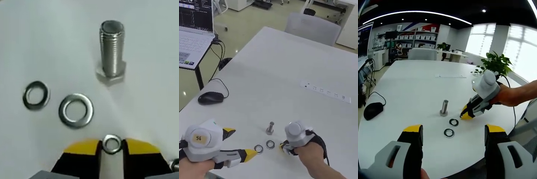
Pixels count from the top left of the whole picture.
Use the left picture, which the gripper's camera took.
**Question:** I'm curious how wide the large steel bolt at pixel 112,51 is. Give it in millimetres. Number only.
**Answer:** 18

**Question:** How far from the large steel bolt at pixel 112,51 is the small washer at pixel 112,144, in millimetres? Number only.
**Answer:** 84

